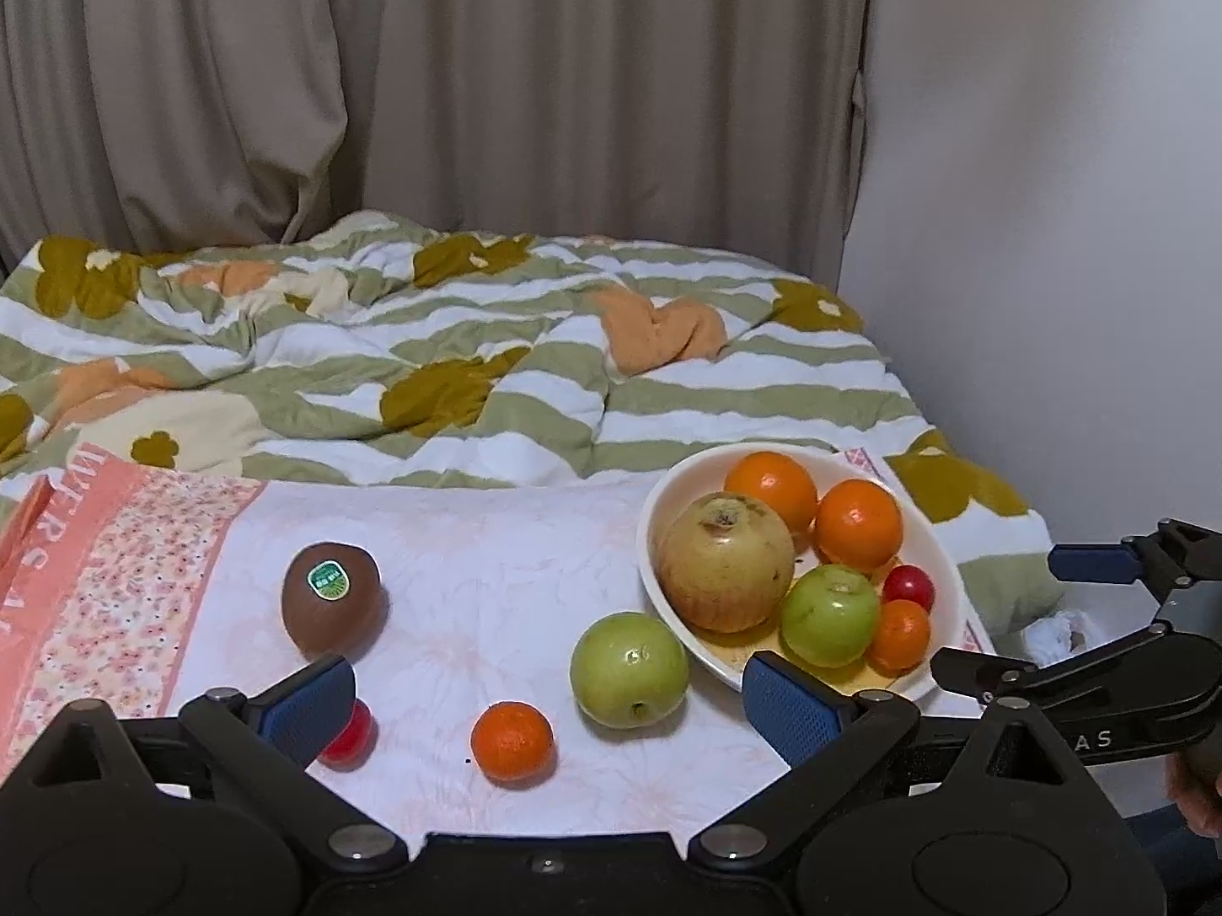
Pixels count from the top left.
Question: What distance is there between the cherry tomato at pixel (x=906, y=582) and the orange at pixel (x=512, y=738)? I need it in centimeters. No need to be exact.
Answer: ~24 centimeters

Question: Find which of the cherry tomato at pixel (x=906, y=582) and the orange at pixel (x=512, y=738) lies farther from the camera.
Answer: the cherry tomato

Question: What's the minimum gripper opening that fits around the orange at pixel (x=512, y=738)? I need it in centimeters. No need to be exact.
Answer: ~4 centimeters

